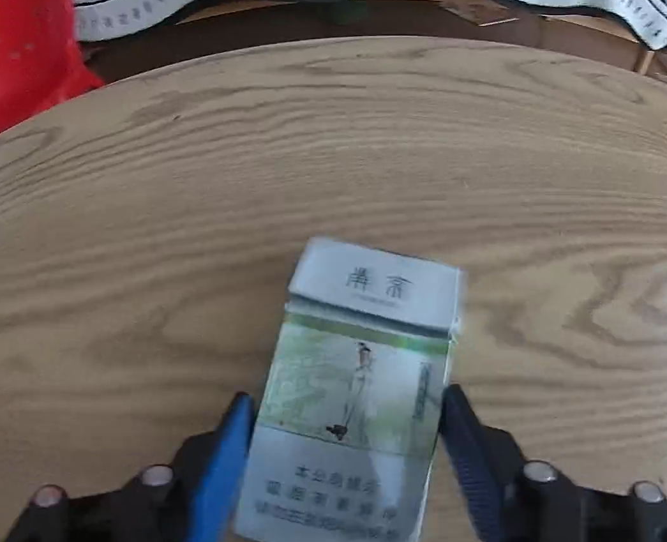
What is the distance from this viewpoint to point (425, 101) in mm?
193

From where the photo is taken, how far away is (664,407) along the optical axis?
0.358 feet

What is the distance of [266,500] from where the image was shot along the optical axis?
98 mm

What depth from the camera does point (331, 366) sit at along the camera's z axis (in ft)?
0.37

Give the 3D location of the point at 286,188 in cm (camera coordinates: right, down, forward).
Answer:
(-2.1, -3.6, 16.8)

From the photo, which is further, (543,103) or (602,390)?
(543,103)

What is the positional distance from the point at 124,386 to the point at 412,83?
20.7 centimetres

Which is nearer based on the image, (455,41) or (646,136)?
(646,136)

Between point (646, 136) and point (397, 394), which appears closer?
point (397, 394)

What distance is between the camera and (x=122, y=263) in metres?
0.16

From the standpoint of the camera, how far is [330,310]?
12.0 cm

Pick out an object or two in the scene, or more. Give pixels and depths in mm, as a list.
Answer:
- table (602, 268): 141 mm

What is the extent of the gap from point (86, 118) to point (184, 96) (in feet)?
0.26

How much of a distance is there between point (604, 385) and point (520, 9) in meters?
0.80

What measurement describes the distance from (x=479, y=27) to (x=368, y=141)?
1255 millimetres

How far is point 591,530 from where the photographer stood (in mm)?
55

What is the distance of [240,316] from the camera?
14.1 cm

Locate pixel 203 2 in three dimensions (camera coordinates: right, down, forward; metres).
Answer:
(-0.254, -0.524, 0.600)
